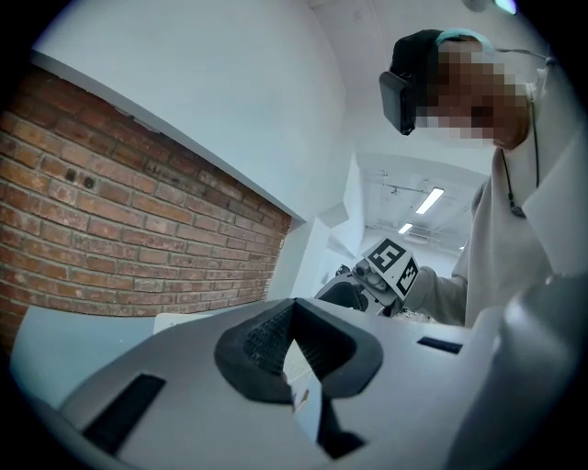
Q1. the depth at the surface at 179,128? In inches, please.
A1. 10.4 inches

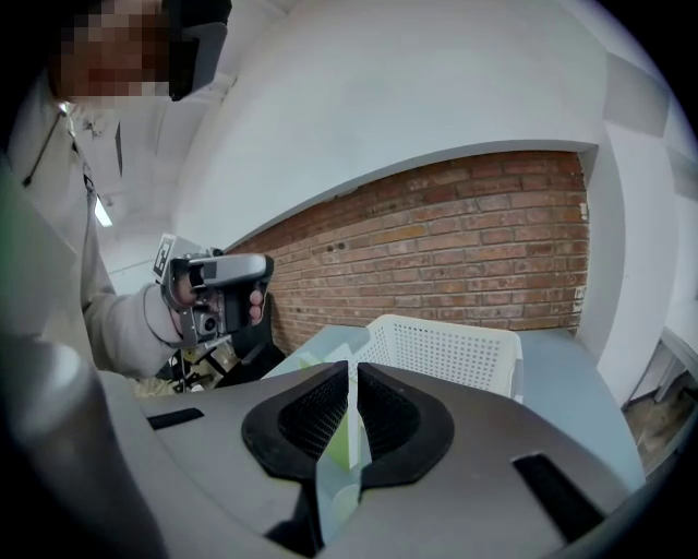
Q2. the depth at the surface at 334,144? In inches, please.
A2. 19.0 inches

